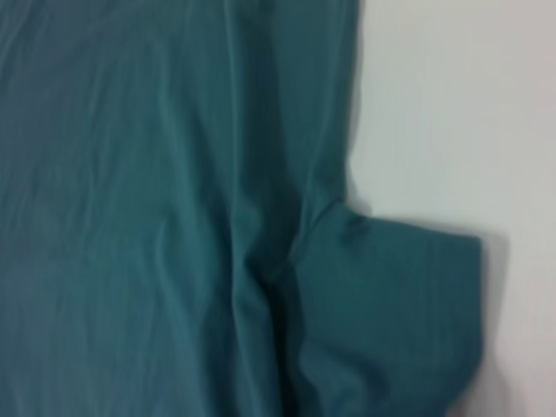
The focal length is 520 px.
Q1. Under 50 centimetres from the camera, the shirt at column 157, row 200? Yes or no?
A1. Yes.

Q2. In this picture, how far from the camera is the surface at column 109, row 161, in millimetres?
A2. Its depth is about 404 millimetres.

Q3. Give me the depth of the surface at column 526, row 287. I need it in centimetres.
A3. 21.4 centimetres or so.

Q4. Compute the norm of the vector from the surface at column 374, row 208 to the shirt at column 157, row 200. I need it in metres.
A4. I get 0.162 metres.

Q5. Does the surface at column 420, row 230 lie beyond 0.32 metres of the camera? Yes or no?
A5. No.

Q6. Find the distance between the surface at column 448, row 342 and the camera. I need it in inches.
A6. 8.7 inches from the camera.

